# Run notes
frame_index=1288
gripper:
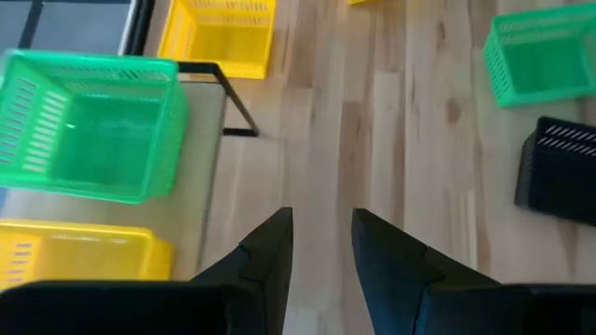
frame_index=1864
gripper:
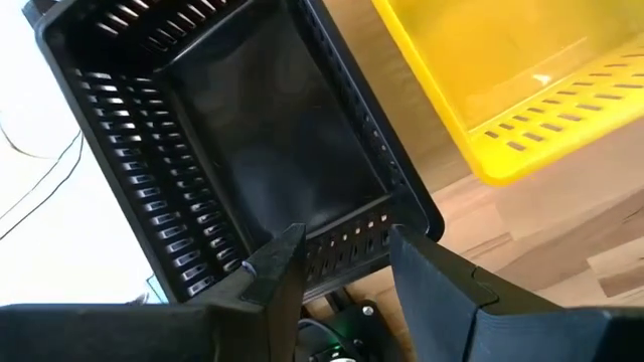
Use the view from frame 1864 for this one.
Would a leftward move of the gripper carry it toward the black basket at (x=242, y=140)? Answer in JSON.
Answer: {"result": true}
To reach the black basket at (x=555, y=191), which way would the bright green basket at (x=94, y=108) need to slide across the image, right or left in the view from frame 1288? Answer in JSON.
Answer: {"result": "right"}
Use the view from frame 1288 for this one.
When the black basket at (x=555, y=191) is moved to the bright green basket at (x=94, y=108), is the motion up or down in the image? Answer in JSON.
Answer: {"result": "up"}
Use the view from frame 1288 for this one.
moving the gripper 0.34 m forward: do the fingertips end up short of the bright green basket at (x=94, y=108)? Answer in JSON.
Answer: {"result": false}
